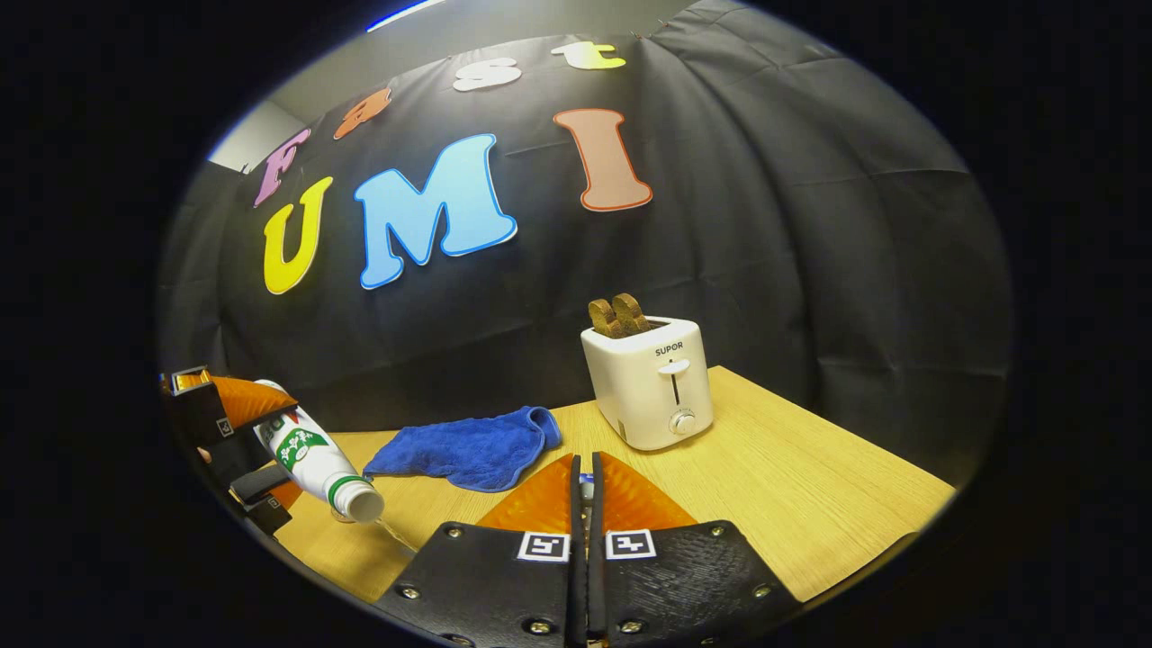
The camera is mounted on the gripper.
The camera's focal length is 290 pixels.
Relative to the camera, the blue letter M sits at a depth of 485 millimeters.
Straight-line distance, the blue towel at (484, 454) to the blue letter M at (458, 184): 575 millimeters.
